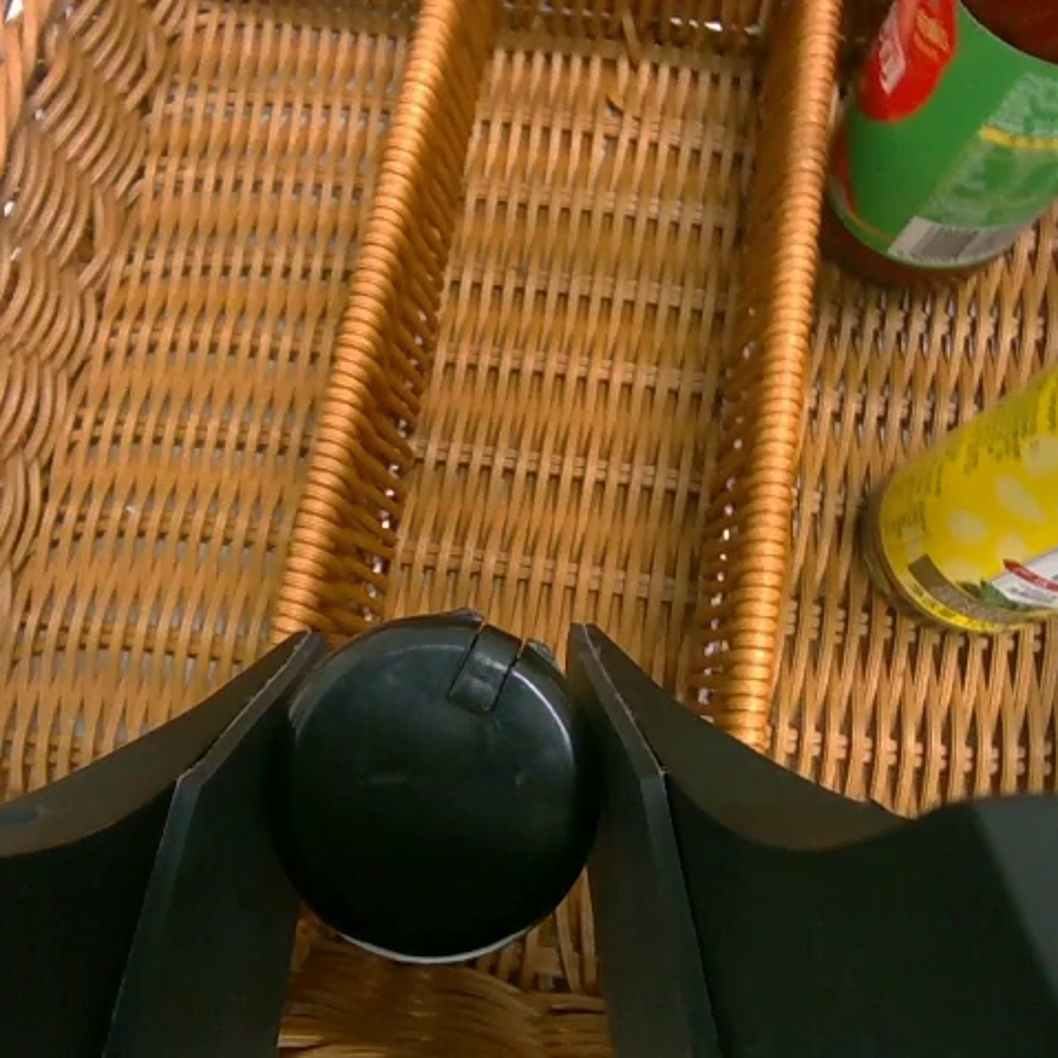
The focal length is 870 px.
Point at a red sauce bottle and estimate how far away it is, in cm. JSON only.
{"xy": [986, 102], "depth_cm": 15.9}
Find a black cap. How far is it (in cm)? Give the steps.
Location: (436, 798)
Edges: (413, 620), (455, 958)
Size in the image = √((455 − 413)² + (958 − 620)²) = 341 px
True size ≈ 3.9 cm
Depth = focal length × true size ÷ size in the image = 870 × 3.9 ÷ 341 = 10.0 cm
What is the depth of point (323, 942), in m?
0.198
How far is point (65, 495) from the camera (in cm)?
22.8
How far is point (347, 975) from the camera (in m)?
0.184
